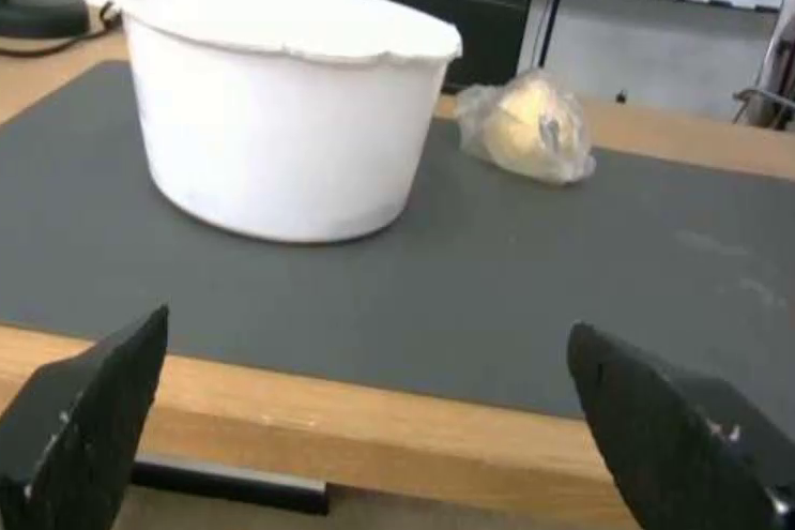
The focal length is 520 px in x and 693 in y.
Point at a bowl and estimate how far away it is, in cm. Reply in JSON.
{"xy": [283, 125], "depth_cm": 28.7}
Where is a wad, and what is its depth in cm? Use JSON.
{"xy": [523, 125], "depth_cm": 45.2}
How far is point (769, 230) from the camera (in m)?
0.46
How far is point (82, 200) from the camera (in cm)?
33.6
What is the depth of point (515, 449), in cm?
23.6
